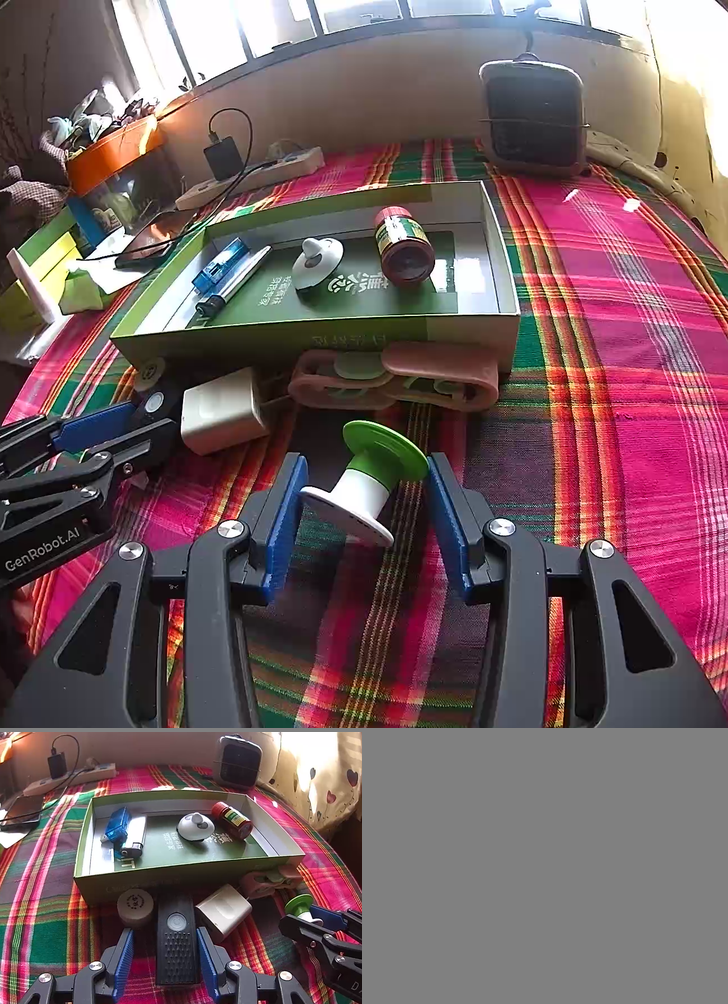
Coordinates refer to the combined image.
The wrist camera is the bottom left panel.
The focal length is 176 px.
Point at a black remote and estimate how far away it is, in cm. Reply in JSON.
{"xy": [177, 944], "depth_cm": 10.6}
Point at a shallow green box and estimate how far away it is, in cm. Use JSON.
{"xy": [134, 878], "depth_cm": 12.7}
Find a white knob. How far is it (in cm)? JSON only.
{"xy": [195, 826], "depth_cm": 19.3}
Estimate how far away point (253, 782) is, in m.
0.339
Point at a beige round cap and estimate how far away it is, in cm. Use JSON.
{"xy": [134, 905], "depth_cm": 12.5}
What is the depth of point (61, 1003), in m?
0.061
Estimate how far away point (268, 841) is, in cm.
22.1
